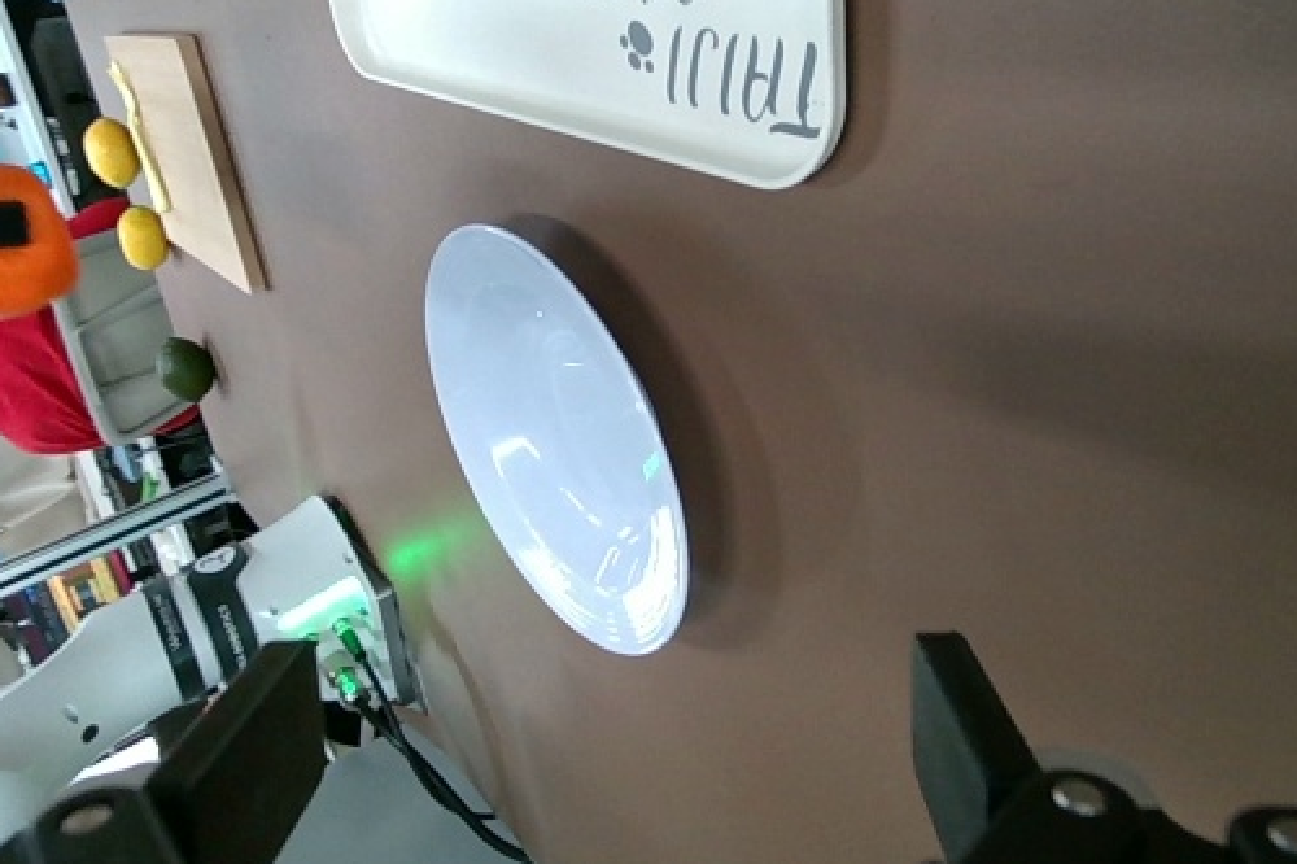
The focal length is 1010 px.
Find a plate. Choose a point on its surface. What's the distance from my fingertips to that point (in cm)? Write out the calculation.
Where the fingertips would meet: at (620, 650), depth: about 16.4 cm
Plate: at (543, 408), depth: about 52.2 cm
Ahead = object depth - fingertip depth = 52.2 - 16.4 = 35.8 cm
Right of the fingertips: about -6.3 cm
Down from the fingertips: about 0.5 cm
Straight-line distance = sqrt(ahead^2 + right^2 + down^2) = sqrt(35.8^2 + (-6.3)^2 + 0.5^2) = 36.4 cm
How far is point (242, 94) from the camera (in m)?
0.801
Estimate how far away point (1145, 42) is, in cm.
23.0
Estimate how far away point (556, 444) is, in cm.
52.6
